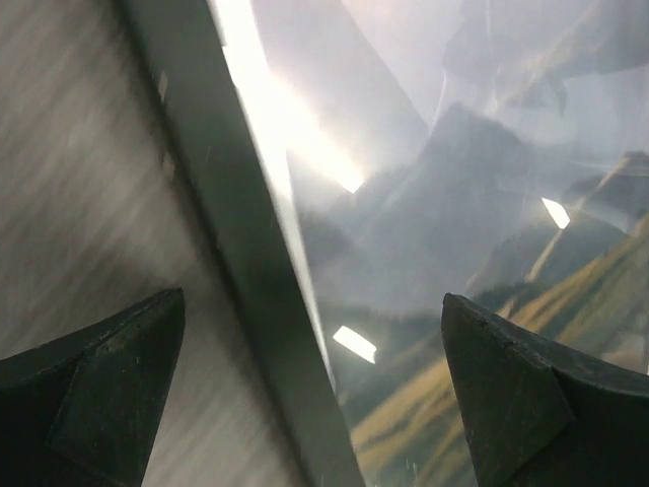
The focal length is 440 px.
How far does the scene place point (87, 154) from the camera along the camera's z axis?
0.123m

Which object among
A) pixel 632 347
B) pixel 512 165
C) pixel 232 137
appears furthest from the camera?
pixel 632 347

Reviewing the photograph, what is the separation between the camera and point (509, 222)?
0.221 meters

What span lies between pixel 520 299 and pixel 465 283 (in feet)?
0.159

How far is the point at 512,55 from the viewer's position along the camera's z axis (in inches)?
7.63

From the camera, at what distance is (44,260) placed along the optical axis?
0.124m

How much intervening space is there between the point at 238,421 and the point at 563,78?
21.7cm

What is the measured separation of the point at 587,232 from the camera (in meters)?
0.260

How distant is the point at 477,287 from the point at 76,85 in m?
0.189

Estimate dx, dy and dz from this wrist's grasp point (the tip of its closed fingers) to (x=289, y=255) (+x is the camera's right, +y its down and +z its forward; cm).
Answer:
(-0.8, -1.4, 1.3)

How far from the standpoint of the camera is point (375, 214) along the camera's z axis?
178mm

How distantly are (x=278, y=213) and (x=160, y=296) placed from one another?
4.9cm

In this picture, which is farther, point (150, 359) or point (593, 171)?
point (593, 171)

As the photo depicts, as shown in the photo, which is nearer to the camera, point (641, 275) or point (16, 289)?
point (16, 289)

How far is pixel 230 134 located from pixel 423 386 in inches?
6.06

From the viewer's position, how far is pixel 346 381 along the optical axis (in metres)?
0.193

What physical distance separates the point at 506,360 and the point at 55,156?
0.127 m

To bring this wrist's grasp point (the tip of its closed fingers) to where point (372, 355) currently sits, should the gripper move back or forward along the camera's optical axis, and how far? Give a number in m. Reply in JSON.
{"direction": "forward", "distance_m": 0.048}

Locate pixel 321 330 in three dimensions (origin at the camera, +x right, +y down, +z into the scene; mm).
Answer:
(-1, 35, 179)

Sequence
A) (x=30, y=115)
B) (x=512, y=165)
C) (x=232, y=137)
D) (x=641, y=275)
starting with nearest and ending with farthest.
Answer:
(x=30, y=115)
(x=232, y=137)
(x=512, y=165)
(x=641, y=275)

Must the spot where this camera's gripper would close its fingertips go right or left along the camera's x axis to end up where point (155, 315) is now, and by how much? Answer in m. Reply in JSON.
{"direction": "left", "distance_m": 0.043}

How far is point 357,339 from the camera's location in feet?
0.623

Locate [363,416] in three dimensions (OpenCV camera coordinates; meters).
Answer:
(0.018, 0.080, 0.203)

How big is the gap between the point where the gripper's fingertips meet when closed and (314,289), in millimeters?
24

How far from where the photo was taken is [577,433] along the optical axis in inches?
2.79

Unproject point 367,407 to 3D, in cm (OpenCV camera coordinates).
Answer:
(2.0, 7.6, 20.3)
